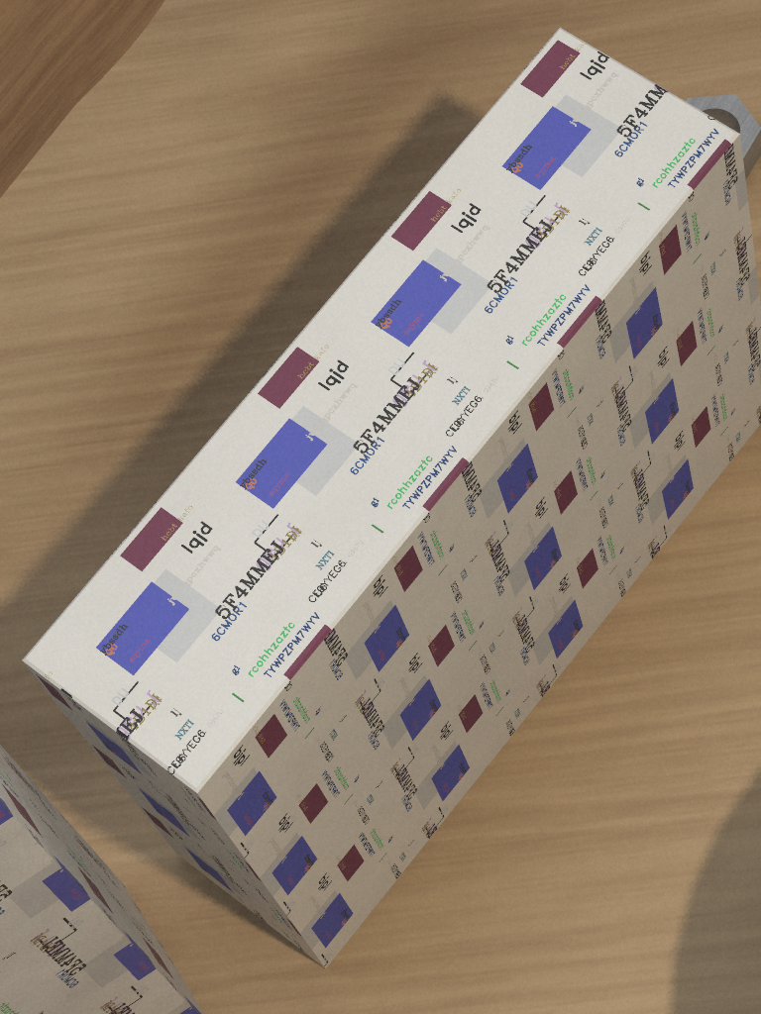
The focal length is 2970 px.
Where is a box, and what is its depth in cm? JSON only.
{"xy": [428, 498], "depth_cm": 71.6}
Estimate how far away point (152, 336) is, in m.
0.934
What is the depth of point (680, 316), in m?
0.780
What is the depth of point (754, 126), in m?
0.912
